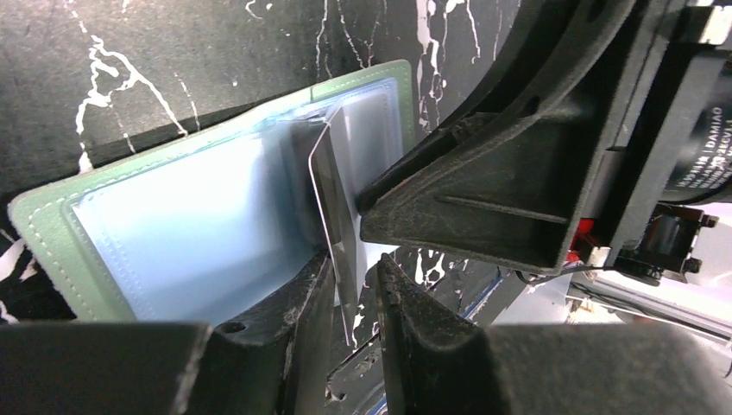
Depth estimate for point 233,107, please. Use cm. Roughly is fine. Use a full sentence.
The distance from the camera to point 233,107 is 13 centimetres.

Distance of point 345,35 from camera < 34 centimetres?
Yes

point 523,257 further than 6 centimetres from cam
Yes

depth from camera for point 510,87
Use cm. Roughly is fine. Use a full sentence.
Relative to the camera, point 510,87 sits at a depth of 16 centimetres.

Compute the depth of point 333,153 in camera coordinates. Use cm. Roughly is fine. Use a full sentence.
The range from the camera to point 333,153 is 16 centimetres.

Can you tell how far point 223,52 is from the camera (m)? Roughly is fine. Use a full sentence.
Along the camera's viewing axis, point 223,52 is 0.12 metres out.

